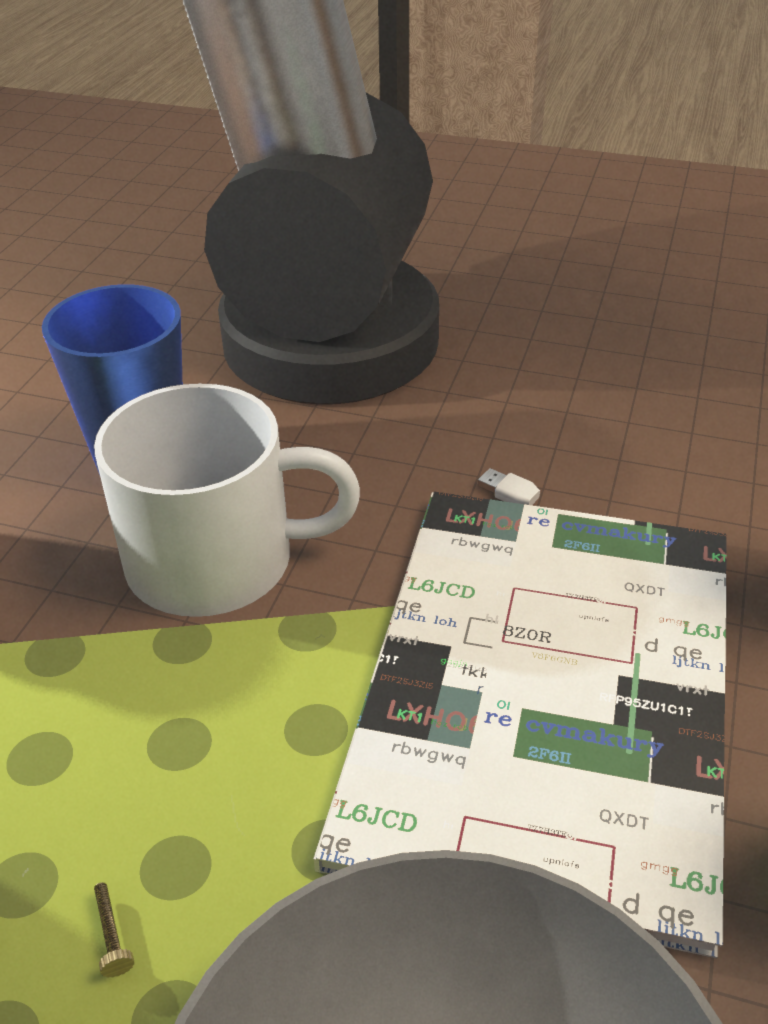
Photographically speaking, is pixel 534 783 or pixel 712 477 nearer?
pixel 534 783

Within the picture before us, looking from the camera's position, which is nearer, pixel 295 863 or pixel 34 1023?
pixel 34 1023

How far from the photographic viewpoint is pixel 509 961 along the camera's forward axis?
373 millimetres

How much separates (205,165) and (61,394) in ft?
1.088

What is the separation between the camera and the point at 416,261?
2.542 feet

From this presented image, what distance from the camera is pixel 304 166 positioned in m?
0.562

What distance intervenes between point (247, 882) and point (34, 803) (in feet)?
0.319

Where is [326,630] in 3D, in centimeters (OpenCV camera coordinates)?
(-2.7, 5.6, 50.9)

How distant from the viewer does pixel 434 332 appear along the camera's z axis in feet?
2.174

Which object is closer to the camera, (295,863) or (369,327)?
(295,863)

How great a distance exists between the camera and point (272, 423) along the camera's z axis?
0.504 m

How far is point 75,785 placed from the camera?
1.466 feet

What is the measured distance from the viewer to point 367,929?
14.73 inches

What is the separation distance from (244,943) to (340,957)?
0.121 ft

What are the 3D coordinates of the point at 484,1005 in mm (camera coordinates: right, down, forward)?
(34, 169, 370)

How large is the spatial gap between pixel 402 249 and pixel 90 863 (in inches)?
14.75

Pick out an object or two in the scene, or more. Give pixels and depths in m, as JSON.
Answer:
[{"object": "USB stick", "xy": [509, 487], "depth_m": 0.572}, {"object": "book", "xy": [552, 710], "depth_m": 0.460}]

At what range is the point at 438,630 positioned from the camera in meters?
0.495
